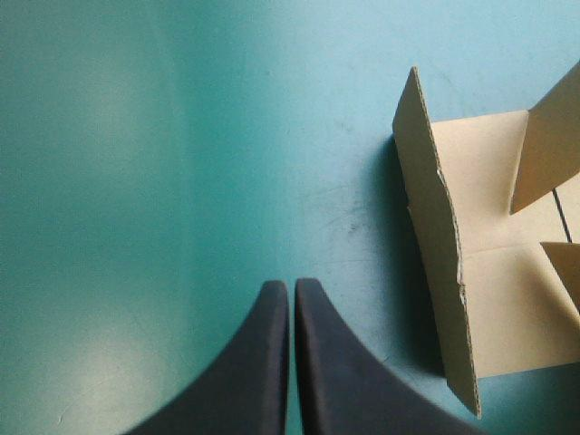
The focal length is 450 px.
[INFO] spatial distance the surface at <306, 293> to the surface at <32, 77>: 351 mm.
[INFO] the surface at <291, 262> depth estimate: 319 mm.
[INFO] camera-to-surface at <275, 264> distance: 319 mm.
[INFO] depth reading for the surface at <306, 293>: 106 mm.
